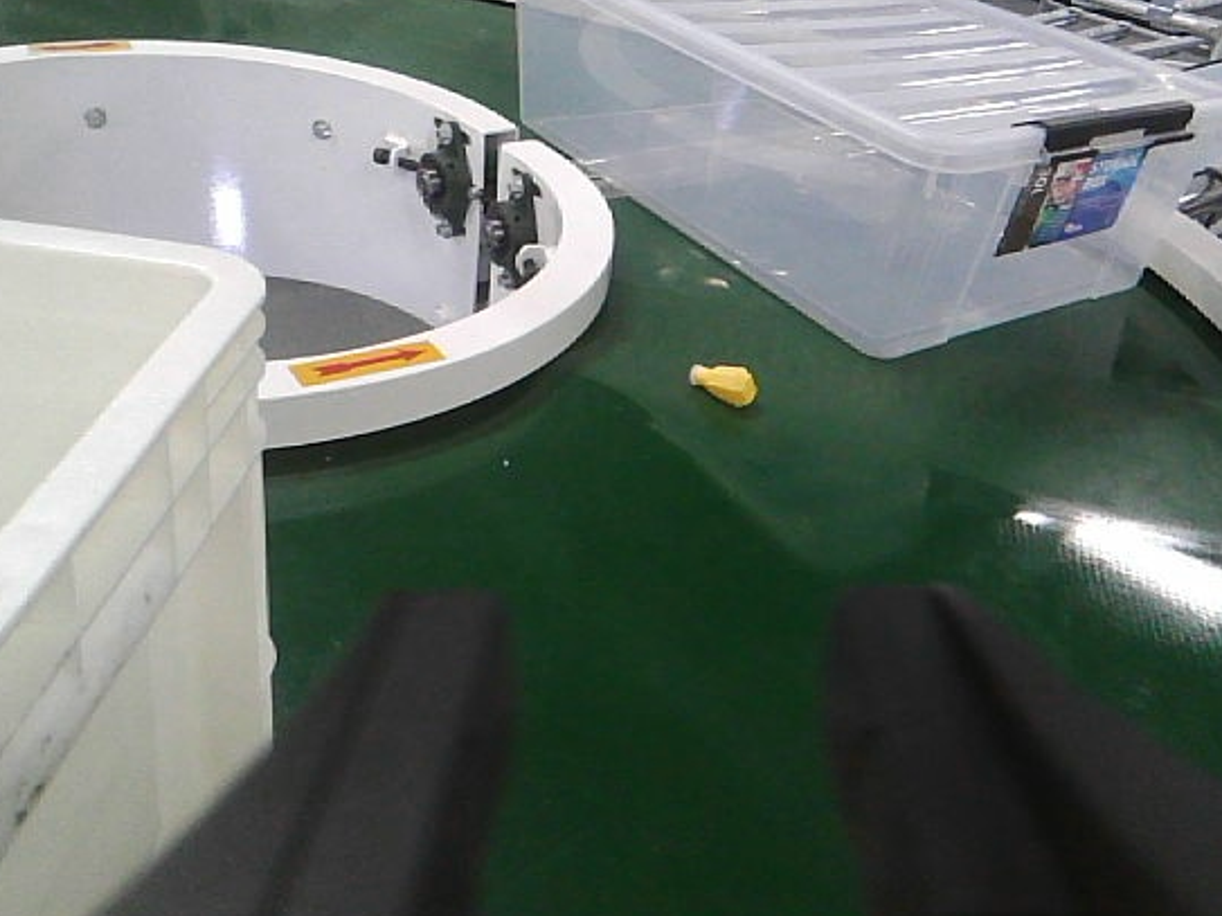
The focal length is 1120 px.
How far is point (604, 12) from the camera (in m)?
0.958
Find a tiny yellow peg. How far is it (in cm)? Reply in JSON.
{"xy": [725, 383], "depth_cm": 73.0}
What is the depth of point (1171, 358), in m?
0.844
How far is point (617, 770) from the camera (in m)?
0.469
